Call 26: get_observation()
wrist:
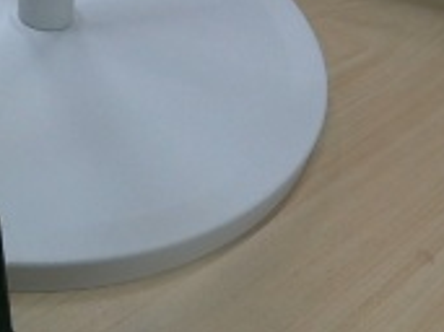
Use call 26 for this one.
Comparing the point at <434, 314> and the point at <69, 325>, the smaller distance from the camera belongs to the point at <69, 325>.
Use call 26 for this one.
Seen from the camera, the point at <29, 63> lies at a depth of 183 mm.
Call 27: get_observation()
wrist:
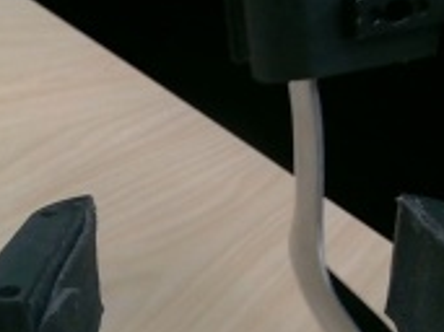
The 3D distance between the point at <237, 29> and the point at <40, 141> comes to 269 mm.
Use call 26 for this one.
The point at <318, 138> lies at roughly 196 mm from the camera.
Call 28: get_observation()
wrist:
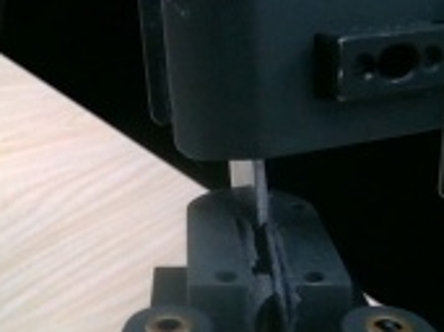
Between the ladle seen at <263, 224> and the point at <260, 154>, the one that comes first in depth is the point at <260, 154>.
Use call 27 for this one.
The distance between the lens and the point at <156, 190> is 376 mm.
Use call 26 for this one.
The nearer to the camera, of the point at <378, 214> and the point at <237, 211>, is the point at <237, 211>.
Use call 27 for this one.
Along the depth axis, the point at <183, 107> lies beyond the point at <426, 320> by 412 mm.
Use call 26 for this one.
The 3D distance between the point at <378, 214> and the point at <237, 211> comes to 55 mm.
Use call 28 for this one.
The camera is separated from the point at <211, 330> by 82 mm.
